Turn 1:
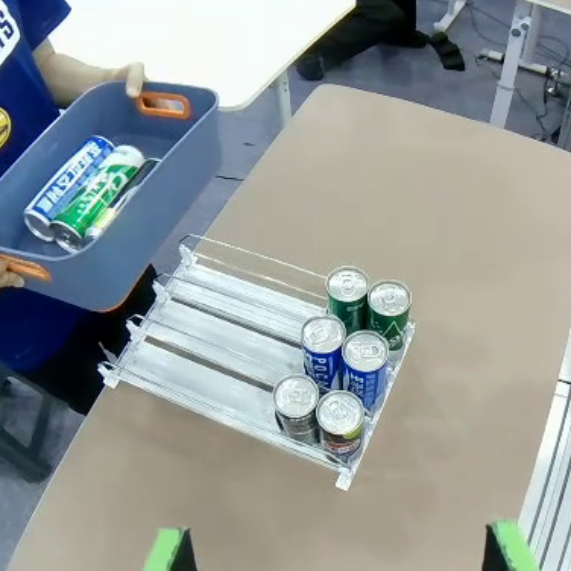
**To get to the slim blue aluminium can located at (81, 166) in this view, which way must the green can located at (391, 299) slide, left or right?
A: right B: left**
B

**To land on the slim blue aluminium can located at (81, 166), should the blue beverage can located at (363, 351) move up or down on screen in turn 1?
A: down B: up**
B

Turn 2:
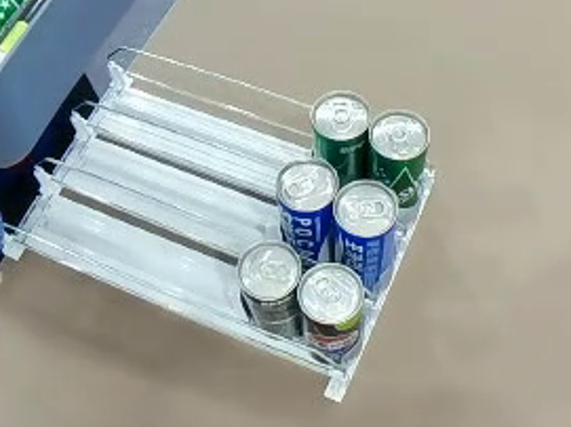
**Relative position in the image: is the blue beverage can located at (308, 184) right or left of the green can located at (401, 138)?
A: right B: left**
B

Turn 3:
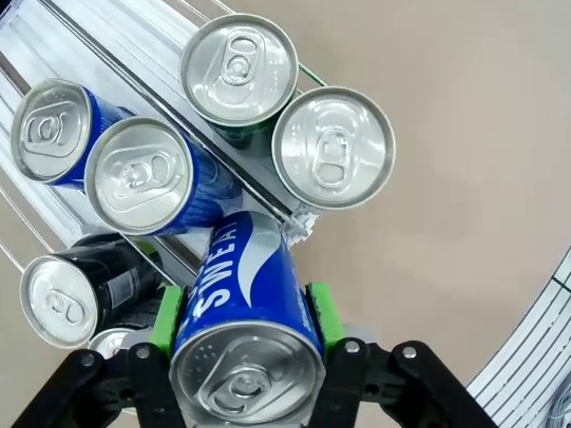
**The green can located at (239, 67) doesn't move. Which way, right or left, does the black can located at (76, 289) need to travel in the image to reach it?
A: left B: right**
B

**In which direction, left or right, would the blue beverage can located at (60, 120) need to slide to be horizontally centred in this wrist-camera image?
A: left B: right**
B

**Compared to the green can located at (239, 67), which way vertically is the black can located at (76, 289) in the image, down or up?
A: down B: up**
A

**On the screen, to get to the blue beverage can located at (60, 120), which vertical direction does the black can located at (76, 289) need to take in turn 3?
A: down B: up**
B

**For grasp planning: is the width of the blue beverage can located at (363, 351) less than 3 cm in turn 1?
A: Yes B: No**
B

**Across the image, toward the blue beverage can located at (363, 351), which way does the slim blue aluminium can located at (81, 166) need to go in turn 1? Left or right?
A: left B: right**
B

